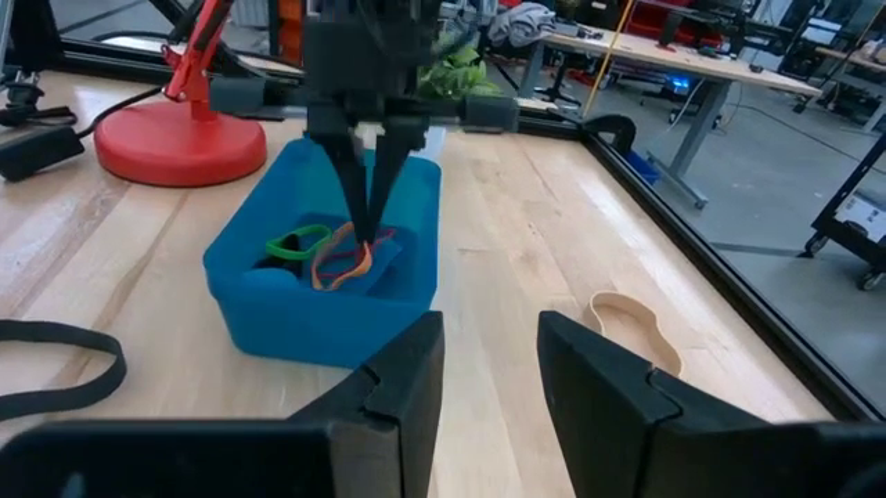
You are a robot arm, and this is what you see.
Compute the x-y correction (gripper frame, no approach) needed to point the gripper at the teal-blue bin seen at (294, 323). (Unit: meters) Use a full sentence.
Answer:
Aligning the claw with the teal-blue bin seen at (294, 323) in gripper coordinates takes 0.096 meters to the left and 0.070 meters down.
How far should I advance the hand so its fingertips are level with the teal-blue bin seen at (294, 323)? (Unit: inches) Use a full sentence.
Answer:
Along the gripper's pointing direction, the teal-blue bin seen at (294, 323) lies ahead of the fingertips by 5.0 inches.
